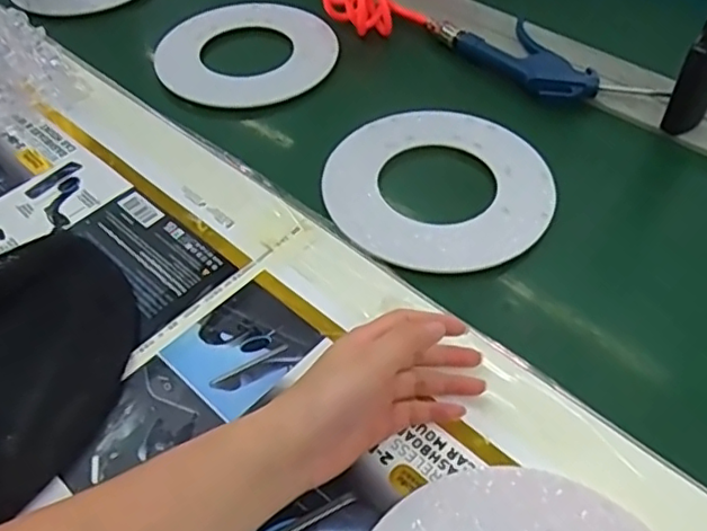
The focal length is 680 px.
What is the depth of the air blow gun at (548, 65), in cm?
69.2
